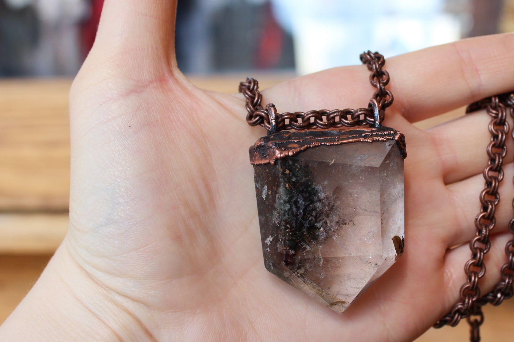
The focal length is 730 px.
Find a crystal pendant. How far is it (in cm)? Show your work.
Position in the image: (330, 208)
Edge pixels: (330, 130), (331, 308)
Size in pixels = √((331 − 330)² + (308 − 130)²) = 178 px
Physical size ≈ 4.7 cm
Depth = focal length × physical size / size in pixels = 730 × 4.7 / 178 = 19.3 cm
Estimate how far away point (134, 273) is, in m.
0.194
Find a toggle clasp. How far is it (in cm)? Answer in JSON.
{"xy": [475, 340], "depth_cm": 22.5}
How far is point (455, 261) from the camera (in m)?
0.220
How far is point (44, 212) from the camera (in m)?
0.299
